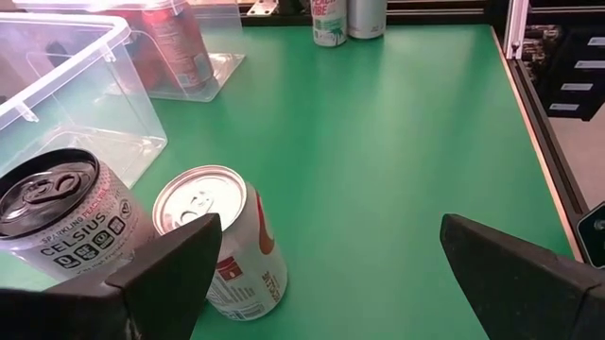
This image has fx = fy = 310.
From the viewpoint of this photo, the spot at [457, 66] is 45.9 cm away.
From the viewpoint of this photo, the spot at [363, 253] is 27.9 cm away.
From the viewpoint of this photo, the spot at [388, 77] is 45.5 cm away.
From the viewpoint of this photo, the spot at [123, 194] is 16.7 cm away.
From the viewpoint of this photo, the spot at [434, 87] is 43.1 cm away.
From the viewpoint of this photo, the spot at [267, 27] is 60.5 cm away.
